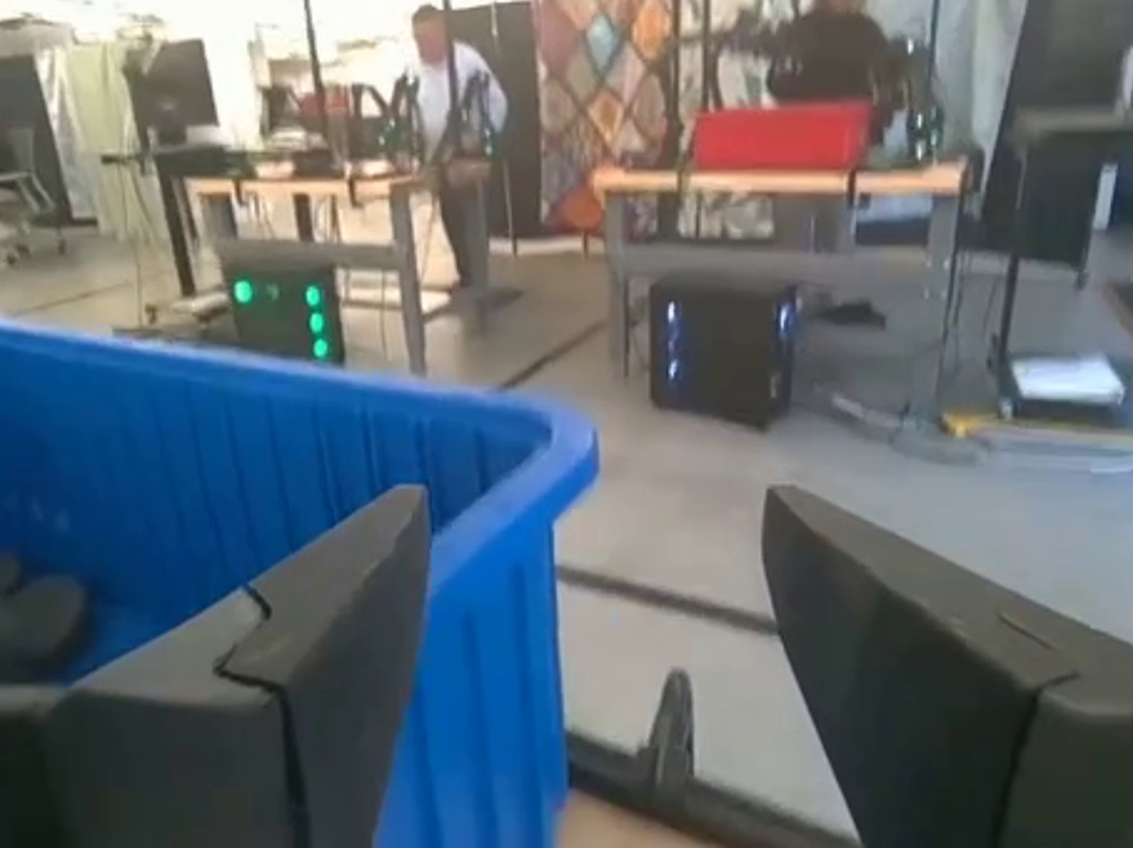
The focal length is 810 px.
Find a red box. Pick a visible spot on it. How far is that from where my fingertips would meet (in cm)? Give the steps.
Where the fingertips would meet: pixel (604, 533), depth ~ 10.9 cm
Red box: pixel (812, 135), depth ~ 262.6 cm
Ahead = object depth - fingertip depth = 262.6 - 10.9 = 251.7 cm
Right of the fingertips ~ 92.9 cm
Down from the fingertips ~ -87.5 cm
Straight-line distance = sqrt(ahead**2 + right**2 + down**2) = sqrt(251.7**2 + 92.9**2 + (-87.5)**2) = 282.2 cm
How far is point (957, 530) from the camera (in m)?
2.122
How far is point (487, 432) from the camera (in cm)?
34.5
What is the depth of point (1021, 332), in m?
3.485
